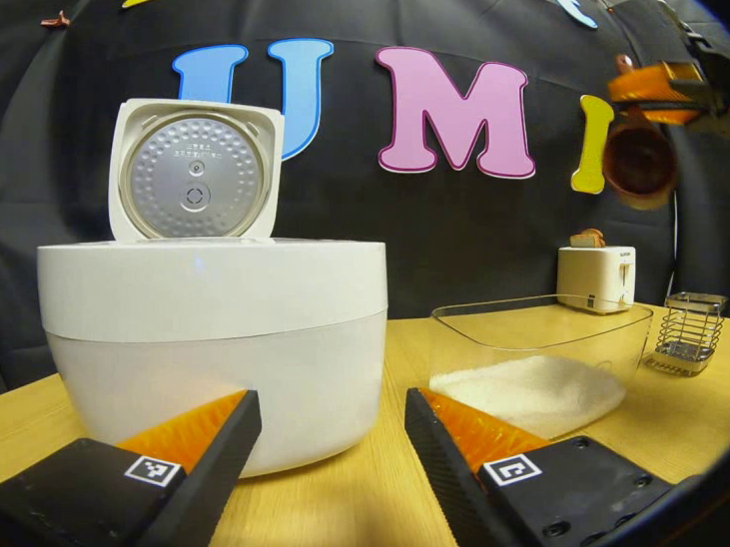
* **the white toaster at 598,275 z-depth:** 56 cm
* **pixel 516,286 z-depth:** 70 cm
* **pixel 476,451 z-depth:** 9 cm
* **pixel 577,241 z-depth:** 66 cm
